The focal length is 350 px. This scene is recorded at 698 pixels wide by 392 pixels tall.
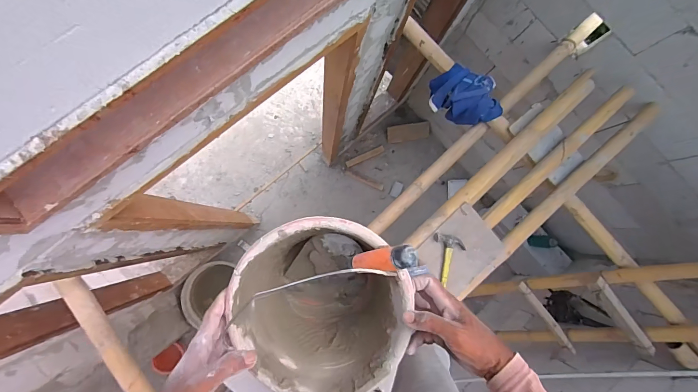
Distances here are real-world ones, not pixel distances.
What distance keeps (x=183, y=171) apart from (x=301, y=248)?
241.6 centimetres

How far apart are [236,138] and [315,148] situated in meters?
0.633

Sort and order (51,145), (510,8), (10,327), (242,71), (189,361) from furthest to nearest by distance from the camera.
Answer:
1. (510,8)
2. (10,327)
3. (242,71)
4. (51,145)
5. (189,361)

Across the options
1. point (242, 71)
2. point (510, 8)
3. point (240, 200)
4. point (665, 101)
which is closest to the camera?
point (242, 71)

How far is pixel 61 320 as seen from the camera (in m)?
1.296

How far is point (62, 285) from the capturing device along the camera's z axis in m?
1.121

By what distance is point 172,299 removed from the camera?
2464mm

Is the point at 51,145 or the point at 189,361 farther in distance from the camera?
the point at 51,145

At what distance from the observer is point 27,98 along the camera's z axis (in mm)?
436

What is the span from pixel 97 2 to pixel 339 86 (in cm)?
100.2

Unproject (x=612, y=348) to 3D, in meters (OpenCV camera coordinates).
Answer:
(1.212, 0.704, 1.610)

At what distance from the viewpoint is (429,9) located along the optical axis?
61.31 inches

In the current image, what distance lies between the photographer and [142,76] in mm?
525

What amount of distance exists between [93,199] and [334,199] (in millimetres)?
2109

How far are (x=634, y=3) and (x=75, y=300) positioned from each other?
206.9 cm

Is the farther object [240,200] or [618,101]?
[240,200]

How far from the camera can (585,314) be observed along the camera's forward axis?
1924 millimetres

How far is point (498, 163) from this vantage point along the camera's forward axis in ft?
4.022

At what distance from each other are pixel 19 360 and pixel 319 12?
5.417 feet

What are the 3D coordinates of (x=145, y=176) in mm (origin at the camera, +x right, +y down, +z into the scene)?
(-475, -47, 819)

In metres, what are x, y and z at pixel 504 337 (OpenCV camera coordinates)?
(0.931, 0.850, 2.095)

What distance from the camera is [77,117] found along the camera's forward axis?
50.4 centimetres
